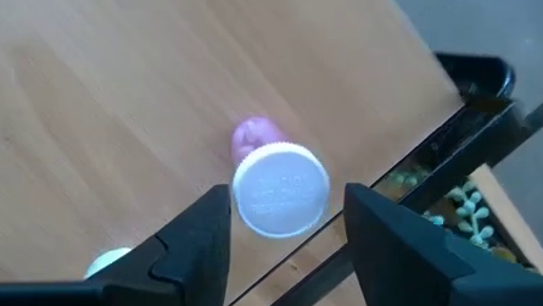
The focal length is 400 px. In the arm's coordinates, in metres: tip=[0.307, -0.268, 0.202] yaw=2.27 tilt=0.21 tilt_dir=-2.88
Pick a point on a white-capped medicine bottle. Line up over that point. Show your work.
White-capped medicine bottle: at (280, 192)
Going straight down, the gripper lands at: (296, 199)
Gap right in the image ≈ -0.005 m
Gap up in the image ≈ 0.003 m
Image right, in the arm's axes = (cos(yaw), sin(yaw)) = (cos(2.27), sin(2.27)) = (-0.644, 0.765)
Image up, in the arm's axes = (-sin(yaw), cos(yaw)) = (-0.765, -0.644)
Move = gap right × image right + gap up × image up = -0.005 × (-0.644, 0.765) + 0.003 × (-0.765, -0.644) = (0.001, -0.006) m
Goal = tip + move = (0.307, -0.268) + (0.001, -0.006) = (0.308, -0.274) m
Length of the move = √(0.001² + (-0.006)²) = 0.006 m
Lined up before the move (within 0.02 m)? 0.006 < 0.02, so yes
